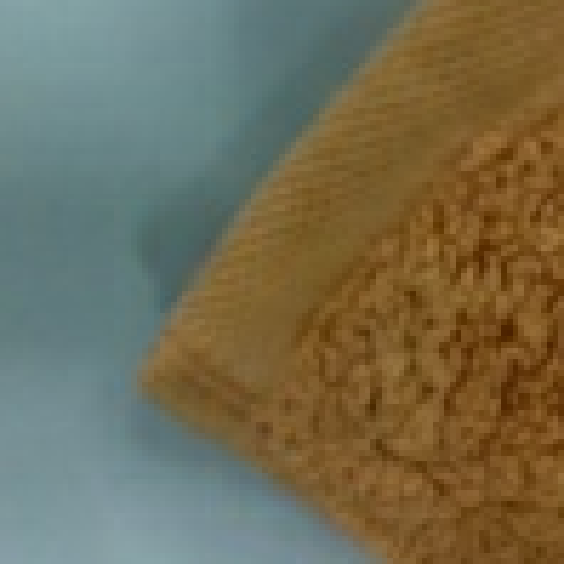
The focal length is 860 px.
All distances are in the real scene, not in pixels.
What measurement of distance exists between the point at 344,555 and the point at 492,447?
25 mm

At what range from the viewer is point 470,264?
8.5cm

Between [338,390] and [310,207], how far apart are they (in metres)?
0.020

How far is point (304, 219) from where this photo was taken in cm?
8.3

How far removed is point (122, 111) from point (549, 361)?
0.050m

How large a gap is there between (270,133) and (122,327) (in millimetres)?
26

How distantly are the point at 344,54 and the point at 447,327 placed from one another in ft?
0.096

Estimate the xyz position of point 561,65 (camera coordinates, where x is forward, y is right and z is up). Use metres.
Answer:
(0.079, 0.026, 0.020)

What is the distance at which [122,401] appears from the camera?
97 millimetres

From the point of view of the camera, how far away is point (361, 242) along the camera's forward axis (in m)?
0.085

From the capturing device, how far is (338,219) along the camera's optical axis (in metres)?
0.084

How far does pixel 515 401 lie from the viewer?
88 mm

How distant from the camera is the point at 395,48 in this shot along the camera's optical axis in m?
0.080

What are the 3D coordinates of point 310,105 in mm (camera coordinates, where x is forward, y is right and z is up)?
(87, 3, 18)

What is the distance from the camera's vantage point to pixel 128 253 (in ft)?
0.300

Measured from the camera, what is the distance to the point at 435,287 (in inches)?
3.39

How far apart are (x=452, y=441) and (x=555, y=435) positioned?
0.034 feet

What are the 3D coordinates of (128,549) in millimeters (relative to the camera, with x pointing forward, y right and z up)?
(104, -18, -32)
